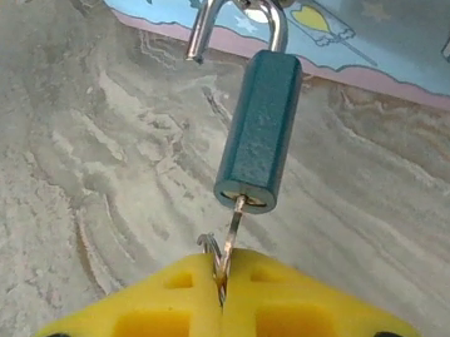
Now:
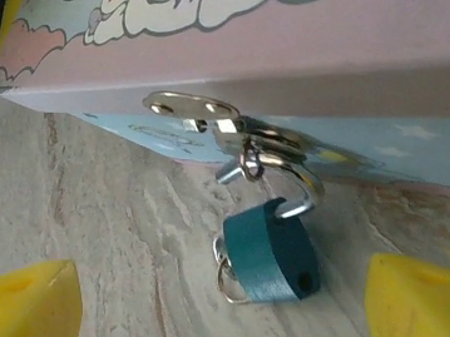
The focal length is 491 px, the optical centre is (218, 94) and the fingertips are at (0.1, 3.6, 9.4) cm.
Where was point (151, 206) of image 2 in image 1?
[63, 147]
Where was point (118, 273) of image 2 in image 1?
[16, 226]
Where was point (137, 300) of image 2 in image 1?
[47, 249]
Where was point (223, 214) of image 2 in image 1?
[168, 142]
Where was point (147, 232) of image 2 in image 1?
[59, 175]
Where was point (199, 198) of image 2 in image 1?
[133, 131]
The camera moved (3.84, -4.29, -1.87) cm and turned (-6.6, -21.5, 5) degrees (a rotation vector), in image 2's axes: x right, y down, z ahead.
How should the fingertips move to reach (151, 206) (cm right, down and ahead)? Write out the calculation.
Match in image 1: (63, 147)
Lens distortion: small
Without the rotation = (63, 147) rotated by (6.6, 21.5, -5) degrees = (255, 93)
Shift in y = 93 − 206 = -113 px
Pixels from centre = 93 − 94 = -1 px
Depth = (focal length × move down − pixels from centre × move ahead) / shift = (491 × (-4.29) − (-1) × (-1.87)) / (-113) = (-2106.39 − 1.87) / (-113) = -2108.26 / (-113) = 18.7 cm
Right of the camera = (x − centre x) × depth / focal length = (151 − 218) × 18.7 / 491 = -2.6 cm
Down from the camera = (y − centre y) × depth / focal length = (206 − 94) × 18.7 / 491 = 4.3 cm
From the fingertips = (right, down, depth) − fingertips = (-2.6, 4.3, 18.7) − (0.1, 3.6, 9.4) = (-2.7, 0.7, 9.3) cm
Between the fingers? no
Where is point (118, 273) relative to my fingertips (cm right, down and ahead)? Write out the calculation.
Match in image 1: (16, 226)
Lens distortion: small
Without the rotation = (16, 226) rotated by (6.6, 21.5, -5) degrees = (221, 167)
Shift in y = 167 − 273 = -106 px
Pixels from centre = 167 − 94 = 73 px
Depth = (focal length × move down − pixels from centre × move ahead) / shift = (491 × (-4.29) − 73 × (-1.87)) / (-106) = (-2106.39 − (-136.51)) / (-106) = -1969.88 / (-106) = 18.6 cm
Right of the camera = (x − centre x) × depth / focal length = (118 − 218) × 18.6 / 491 = -3.8 cm
Down from the camera = (y − centre y) × depth / focal length = (273 − 94) × 18.6 / 491 = 6.8 cm
From the fingertips = (right, down, depth) − fingertips = (-3.8, 6.8, 18.6) − (0.1, 3.6, 9.4) = (-3.9, 3.2, 9.2) cm
Between the fingers? no
